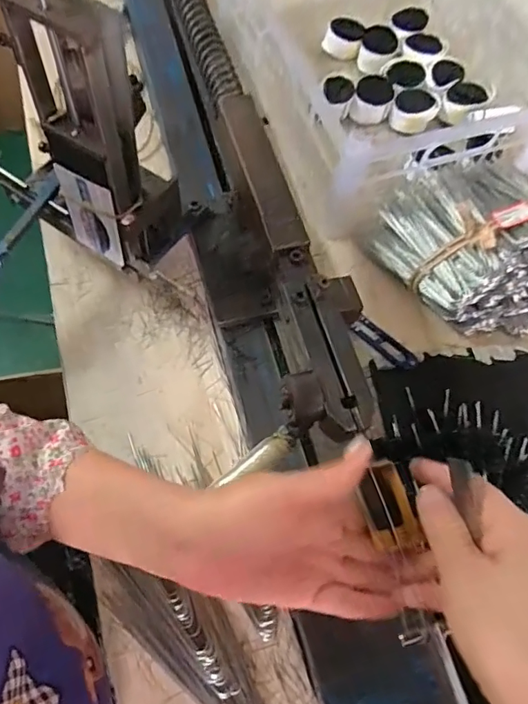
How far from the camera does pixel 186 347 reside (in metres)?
0.51

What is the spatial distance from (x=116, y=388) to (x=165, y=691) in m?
0.27

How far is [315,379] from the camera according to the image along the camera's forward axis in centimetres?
32.2

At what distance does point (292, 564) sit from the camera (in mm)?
274

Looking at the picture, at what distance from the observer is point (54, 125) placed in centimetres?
36.7

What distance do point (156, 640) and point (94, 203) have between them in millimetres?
359

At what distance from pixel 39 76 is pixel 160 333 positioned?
0.24 metres

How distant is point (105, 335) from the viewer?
0.50 meters

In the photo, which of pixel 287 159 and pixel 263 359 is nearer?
pixel 263 359

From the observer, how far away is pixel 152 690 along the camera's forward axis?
0.35 meters

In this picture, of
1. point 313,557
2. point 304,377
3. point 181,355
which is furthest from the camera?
point 181,355

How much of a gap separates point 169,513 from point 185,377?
0.24 m

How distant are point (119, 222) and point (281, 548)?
0.955 feet

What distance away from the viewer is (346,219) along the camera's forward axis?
0.56m

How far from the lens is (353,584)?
10.98 inches

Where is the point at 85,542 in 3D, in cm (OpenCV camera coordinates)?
(-11.7, 12.6, 29.1)

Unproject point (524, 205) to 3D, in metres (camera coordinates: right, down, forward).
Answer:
(0.237, -0.127, 0.506)

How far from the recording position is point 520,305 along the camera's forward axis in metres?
0.52

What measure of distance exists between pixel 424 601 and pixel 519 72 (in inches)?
23.40

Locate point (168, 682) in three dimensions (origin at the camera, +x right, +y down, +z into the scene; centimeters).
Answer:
(-8.0, 27.5, 35.9)

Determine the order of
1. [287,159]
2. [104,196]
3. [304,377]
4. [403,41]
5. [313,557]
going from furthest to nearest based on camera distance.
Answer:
[403,41]
[287,159]
[104,196]
[304,377]
[313,557]

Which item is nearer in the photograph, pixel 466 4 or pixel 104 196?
pixel 104 196

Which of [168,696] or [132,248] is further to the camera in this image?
[132,248]
